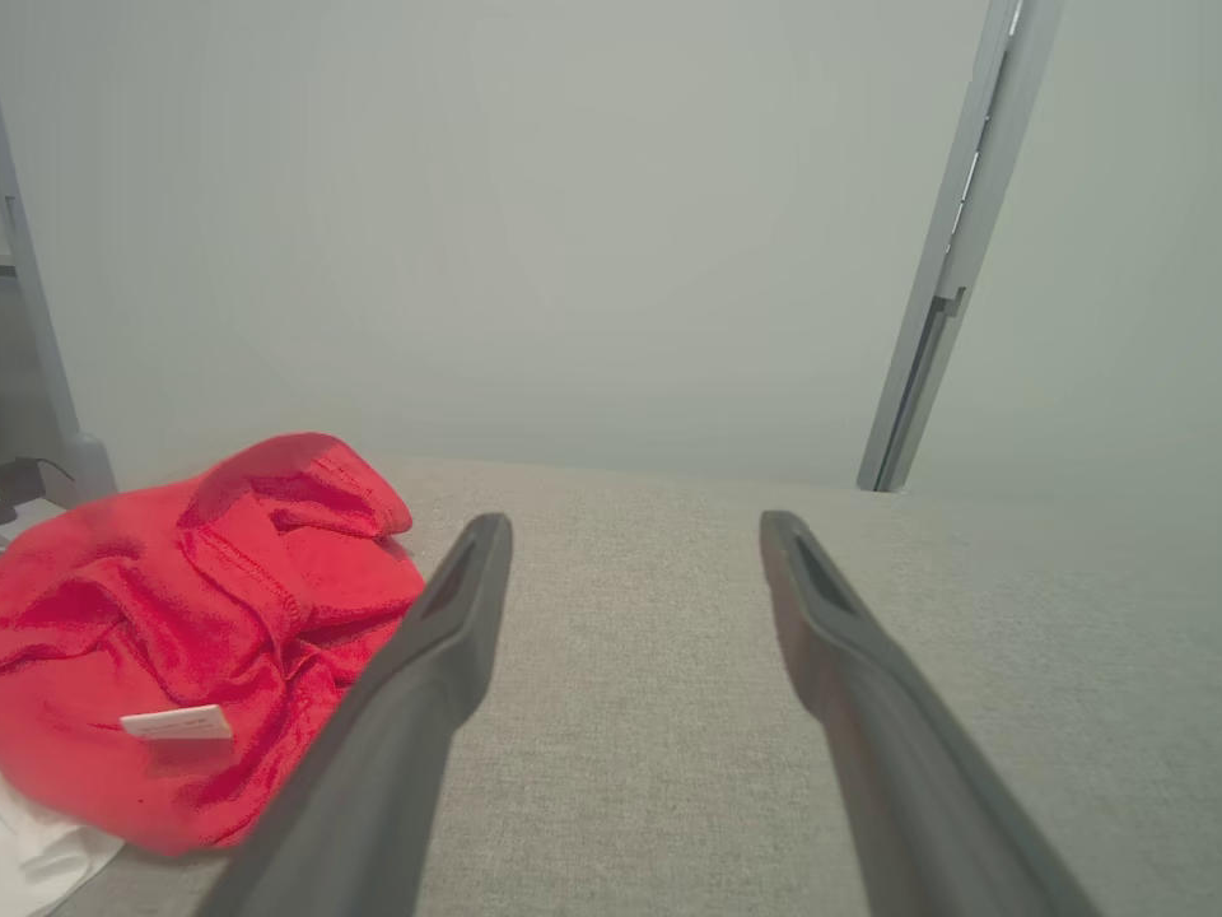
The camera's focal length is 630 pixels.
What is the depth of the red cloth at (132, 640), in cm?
24.4
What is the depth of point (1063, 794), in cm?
24.3
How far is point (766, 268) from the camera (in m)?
0.688
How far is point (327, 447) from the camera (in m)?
0.315
